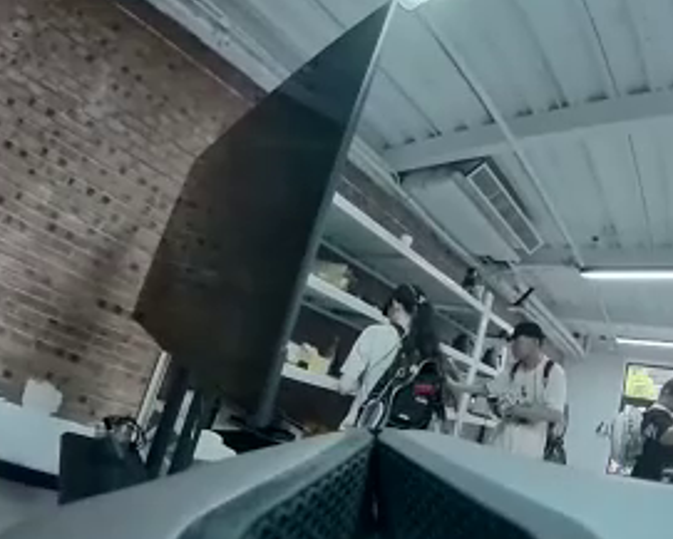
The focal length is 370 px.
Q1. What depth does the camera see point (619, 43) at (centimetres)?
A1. approximately 136.2 cm

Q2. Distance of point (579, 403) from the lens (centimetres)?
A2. approximately 440.9 cm

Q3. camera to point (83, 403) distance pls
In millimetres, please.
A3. approximately 1658 mm

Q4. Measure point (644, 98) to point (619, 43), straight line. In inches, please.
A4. approximately 14.5 in

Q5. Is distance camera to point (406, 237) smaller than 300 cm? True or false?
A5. true

